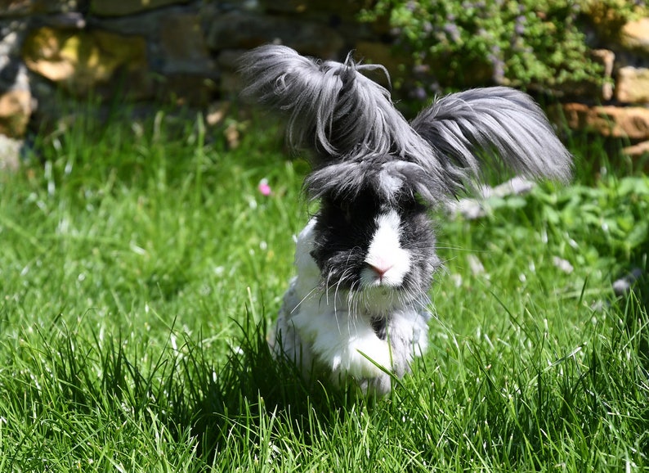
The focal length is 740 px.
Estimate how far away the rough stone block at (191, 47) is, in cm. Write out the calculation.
Edge pixels: (188, 13), (188, 74)
Actual span ≈ 32.7 cm
Apparent span = 74 − 13 = 61 px
Depth = focal length × actual span / apparent span = 740 × 32.7 / 61 = 396.7 cm
